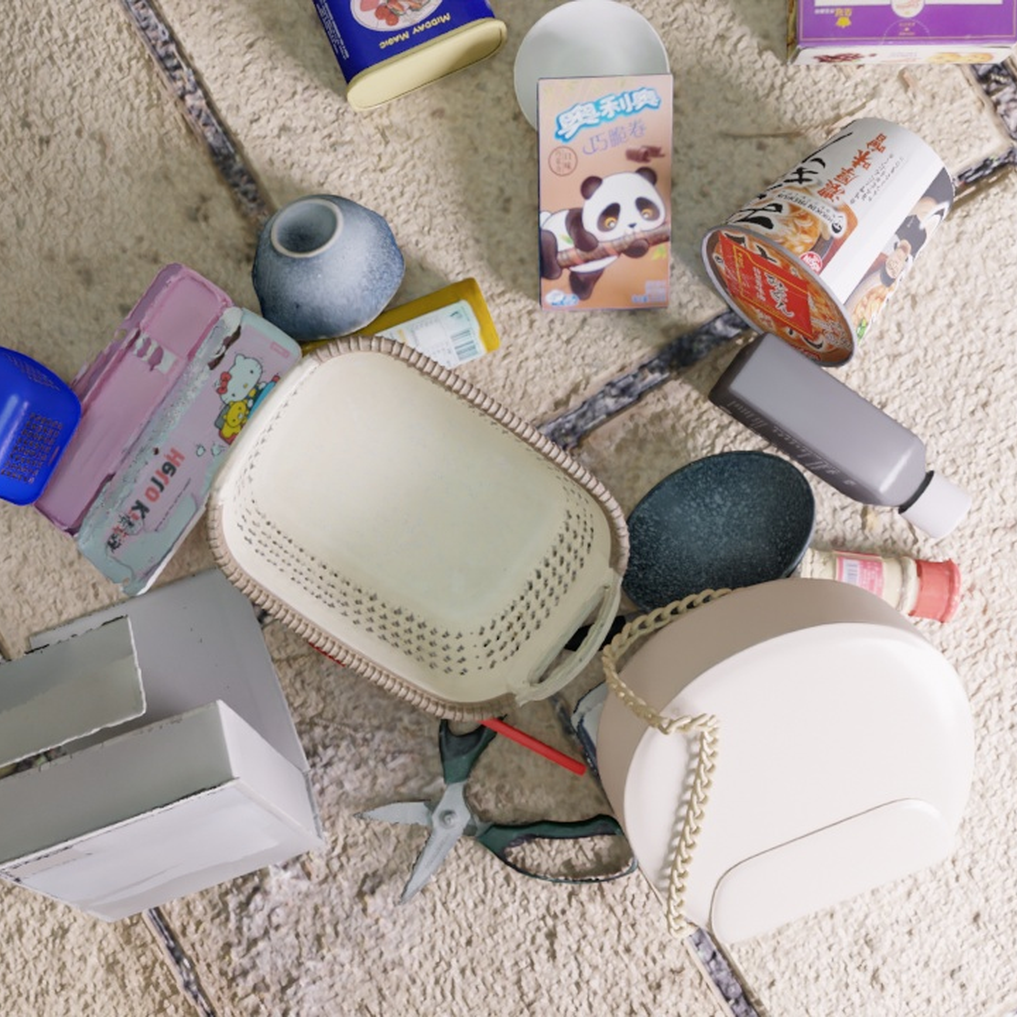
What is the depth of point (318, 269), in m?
0.843
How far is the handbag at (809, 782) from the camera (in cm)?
76.8
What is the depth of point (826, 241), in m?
0.773
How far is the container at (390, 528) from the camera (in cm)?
81.3
